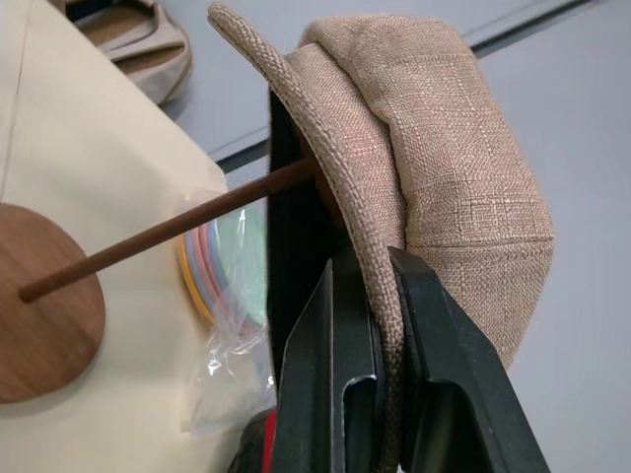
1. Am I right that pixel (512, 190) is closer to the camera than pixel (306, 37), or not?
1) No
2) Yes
2)
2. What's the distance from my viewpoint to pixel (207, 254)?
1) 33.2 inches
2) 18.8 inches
2)
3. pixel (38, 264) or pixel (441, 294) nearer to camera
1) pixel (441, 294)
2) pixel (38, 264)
1)
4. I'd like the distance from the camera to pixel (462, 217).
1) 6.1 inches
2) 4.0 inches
2)
